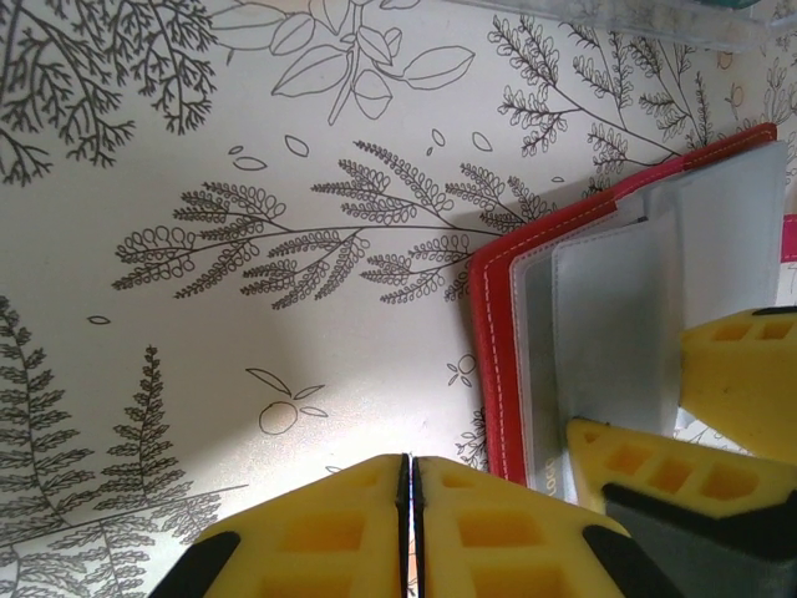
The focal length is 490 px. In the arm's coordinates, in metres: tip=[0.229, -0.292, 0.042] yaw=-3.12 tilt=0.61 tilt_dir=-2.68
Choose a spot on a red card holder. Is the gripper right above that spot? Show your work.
Red card holder: pixel (491, 305)
Where the gripper would land: (349, 424)
Error right in the image ≈ 0.035 m
Error up in the image ≈ 0.026 m
Image right, in the arm's axes = (cos(yaw), sin(yaw)) = (cos(-3.12), sin(-3.12)) = (-1.000, -0.022)
Image up, in the arm's axes = (-sin(yaw), cos(yaw)) = (0.022, -1.000)
Move = error right × image right + error up × image up = 0.035 × (-1.000, -0.022) + 0.026 × (0.022, -1.000) = (-0.034, -0.027) m
New position = tip + move = (0.229, -0.292) + (-0.034, -0.027) = (0.195, -0.319) m
Distance to move = √((-0.034)² + (-0.027)²) = 0.043 m
Lined up (within 0.02 m)? 0.043 ≥ 0.02, so no
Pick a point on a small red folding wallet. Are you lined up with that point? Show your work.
Small red folding wallet: pixel (585, 298)
Where the gripper would land: (349, 424)
Error right in the image ≈ 0.067 m
Error up in the image ≈ 0.026 m
Image right, in the arm's axes = (cos(yaw), sin(yaw)) = (cos(-3.12), sin(-3.12)) = (-1.000, -0.022)
Image up, in the arm's axes = (-sin(yaw), cos(yaw)) = (0.022, -1.000)
Move = error right × image right + error up × image up = 0.067 × (-1.000, -0.022) + 0.026 × (0.022, -1.000) = (-0.066, -0.027) m
New position = tip + move = (0.229, -0.292) + (-0.066, -0.027) = (0.163, -0.319) m
Distance to move = √((-0.066)² + (-0.027)²) = 0.071 m
Lined up (within 0.02 m)? 0.071 ≥ 0.02, so no
